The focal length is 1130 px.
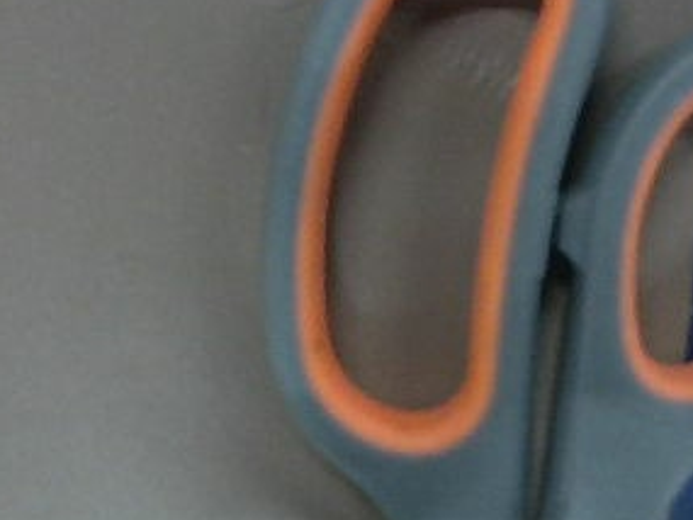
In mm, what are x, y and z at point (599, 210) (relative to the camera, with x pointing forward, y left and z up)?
(128, -29, 6)

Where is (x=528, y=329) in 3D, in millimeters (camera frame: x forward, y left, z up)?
(130, -21, -8)

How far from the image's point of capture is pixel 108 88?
0.465 feet

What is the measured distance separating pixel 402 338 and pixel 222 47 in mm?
43

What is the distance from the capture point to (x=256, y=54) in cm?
14.0

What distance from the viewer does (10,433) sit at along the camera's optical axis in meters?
0.150

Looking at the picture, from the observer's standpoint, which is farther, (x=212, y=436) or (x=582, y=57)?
(x=212, y=436)

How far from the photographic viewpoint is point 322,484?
5.89 inches

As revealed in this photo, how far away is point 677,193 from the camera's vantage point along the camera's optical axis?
14.0 cm

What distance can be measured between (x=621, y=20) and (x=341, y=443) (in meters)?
0.062

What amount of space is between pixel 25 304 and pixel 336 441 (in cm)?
4.4

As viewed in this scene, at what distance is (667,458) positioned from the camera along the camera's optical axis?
0.132m

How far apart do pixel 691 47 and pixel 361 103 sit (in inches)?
1.58

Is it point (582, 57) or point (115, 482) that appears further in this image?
point (115, 482)

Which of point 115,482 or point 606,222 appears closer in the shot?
point 606,222

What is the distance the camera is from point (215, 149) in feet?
0.467

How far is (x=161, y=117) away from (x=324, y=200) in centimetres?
2.3

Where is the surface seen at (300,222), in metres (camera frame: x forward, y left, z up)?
(0.139, 0.006, 0.005)

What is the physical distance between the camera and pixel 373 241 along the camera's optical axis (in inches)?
5.60

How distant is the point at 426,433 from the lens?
13.2 cm

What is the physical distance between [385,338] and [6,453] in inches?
2.01
